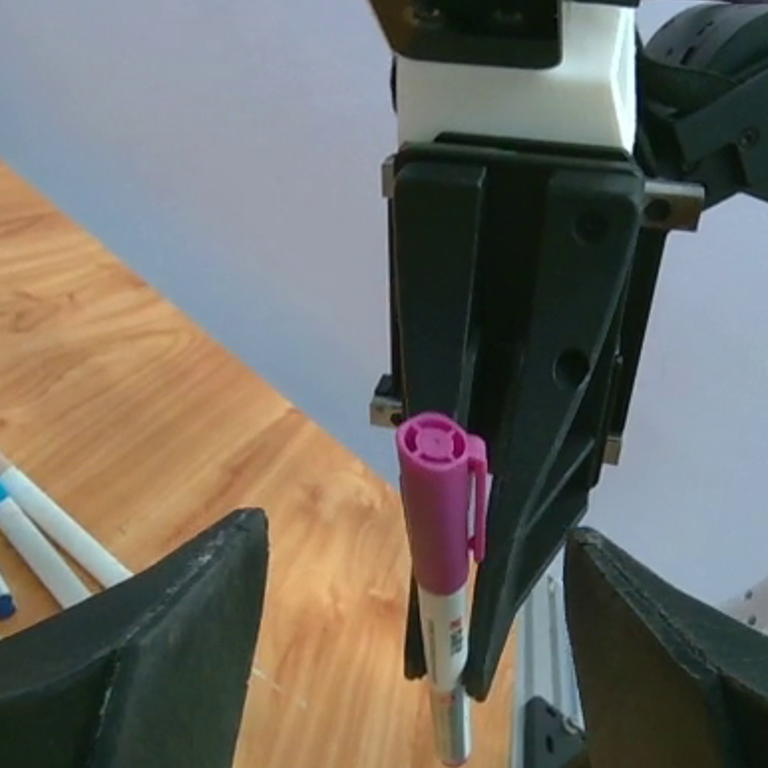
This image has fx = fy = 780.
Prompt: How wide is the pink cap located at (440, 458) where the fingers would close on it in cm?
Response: Around 1.4 cm.

